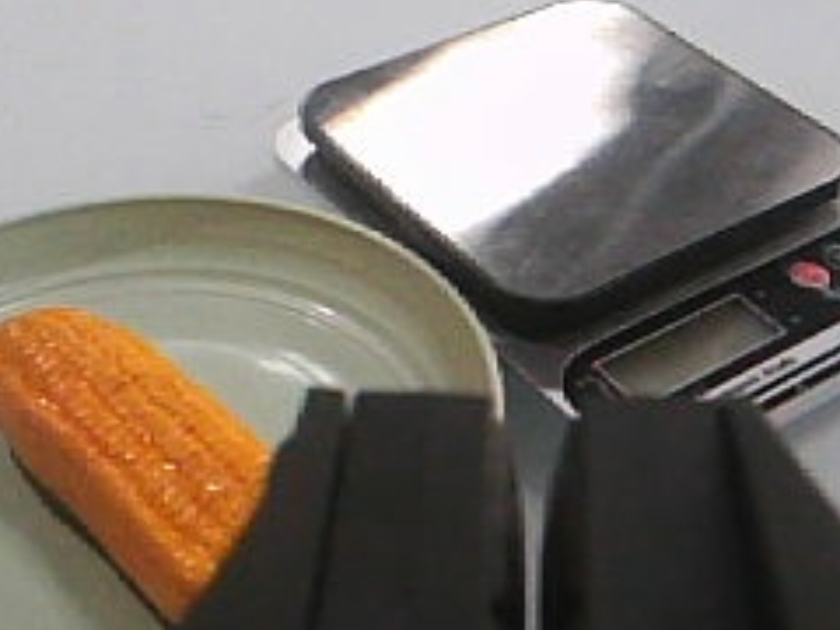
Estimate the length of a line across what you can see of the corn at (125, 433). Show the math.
True size ~ 4.1 cm
Endpoints: (61, 498), (185, 374)
Size in pixels = sqrt((185 - 61)**2 + (498 - 374)**2) = 175 px
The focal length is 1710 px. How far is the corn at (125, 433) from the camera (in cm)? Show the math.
Depth = focal length * true size / size in pixels = 1710 * 4.1 / 175 = 40.1 cm
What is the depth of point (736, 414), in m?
0.11
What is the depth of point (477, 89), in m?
0.57
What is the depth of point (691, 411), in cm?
10.9
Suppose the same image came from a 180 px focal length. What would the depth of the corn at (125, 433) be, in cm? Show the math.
Depth = focal length * true size / size in pixels = 180 * 4.1 / 175 = 4.2 cm
